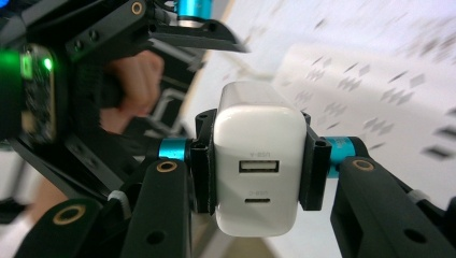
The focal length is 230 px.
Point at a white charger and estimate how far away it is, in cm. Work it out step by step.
Pixel: (260, 131)
Edges: (215, 159), (301, 159)
Size in the image = 301 - 215 = 86 px
True size ≈ 3.2 cm
Distance from the camera = focal length * true size / size in the image = 230 * 3.2 / 86 = 8.6 cm
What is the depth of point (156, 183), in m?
0.066
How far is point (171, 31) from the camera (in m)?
0.120
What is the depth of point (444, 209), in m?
0.131
